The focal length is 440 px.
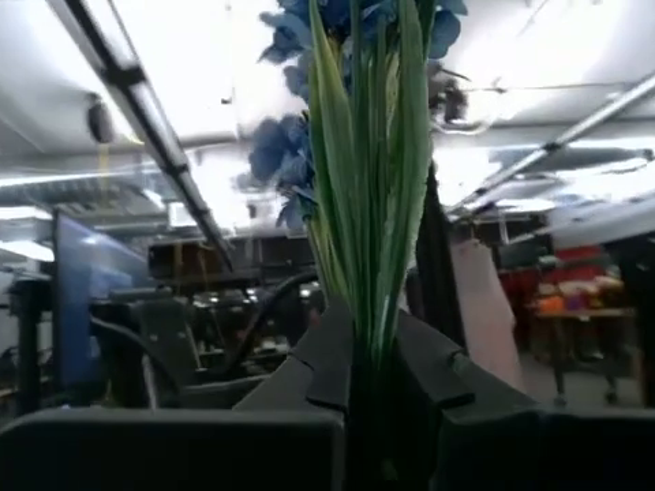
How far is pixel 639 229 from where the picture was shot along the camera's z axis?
4.80 meters

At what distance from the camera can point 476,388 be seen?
0.06 m

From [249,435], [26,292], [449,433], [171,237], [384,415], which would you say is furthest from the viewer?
[171,237]

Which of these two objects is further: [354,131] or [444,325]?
[444,325]

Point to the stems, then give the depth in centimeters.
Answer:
[363, 246], 9.9 centimeters

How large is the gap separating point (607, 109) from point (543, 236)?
1.87 meters

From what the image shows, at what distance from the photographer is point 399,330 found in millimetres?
85

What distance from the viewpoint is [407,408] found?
0.244ft

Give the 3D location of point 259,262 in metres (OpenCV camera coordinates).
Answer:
(-0.723, 0.183, 4.713)

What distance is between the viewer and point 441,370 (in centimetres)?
6.9

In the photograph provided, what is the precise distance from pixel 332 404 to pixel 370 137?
62mm

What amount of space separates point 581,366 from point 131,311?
17.267 feet

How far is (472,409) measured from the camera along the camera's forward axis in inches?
2.28

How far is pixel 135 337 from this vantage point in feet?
1.30

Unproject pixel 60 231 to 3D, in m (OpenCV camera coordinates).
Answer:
(-0.625, -0.033, 1.021)

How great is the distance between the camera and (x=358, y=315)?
95 millimetres

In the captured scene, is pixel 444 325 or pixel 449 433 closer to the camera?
pixel 449 433

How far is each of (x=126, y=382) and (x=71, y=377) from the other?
72.9 cm
